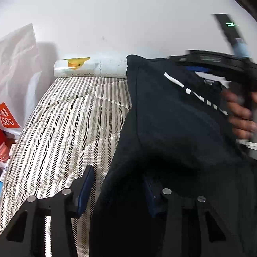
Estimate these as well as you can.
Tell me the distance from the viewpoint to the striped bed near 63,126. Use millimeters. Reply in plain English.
Along the camera's viewing axis, the striped bed near 63,126 is 153 mm out.
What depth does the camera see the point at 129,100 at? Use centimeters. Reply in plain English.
The point at 129,100 lies at roughly 22.7 cm from the camera.
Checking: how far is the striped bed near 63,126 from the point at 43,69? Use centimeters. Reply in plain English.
The distance of the striped bed near 63,126 from the point at 43,69 is about 21.6 cm.
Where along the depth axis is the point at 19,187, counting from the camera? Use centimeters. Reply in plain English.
The point at 19,187 lies at roughly 8.2 cm from the camera.
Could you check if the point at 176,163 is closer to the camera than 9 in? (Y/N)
Y
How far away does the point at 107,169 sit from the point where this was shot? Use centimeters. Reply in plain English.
The range from the camera to the point at 107,169 is 12.5 cm.
